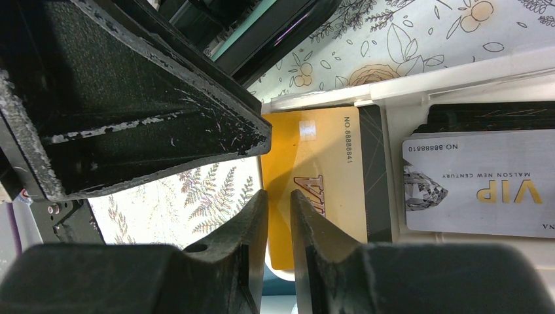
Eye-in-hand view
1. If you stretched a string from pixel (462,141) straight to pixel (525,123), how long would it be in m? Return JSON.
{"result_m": 0.031}
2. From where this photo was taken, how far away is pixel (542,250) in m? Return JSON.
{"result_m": 0.140}
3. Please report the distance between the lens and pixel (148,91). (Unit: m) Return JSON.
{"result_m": 0.099}
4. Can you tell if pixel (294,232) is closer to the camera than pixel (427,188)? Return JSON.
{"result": true}
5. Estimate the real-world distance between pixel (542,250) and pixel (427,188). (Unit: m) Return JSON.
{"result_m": 0.059}
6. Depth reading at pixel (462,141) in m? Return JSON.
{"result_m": 0.153}
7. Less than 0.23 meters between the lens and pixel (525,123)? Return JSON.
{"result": true}
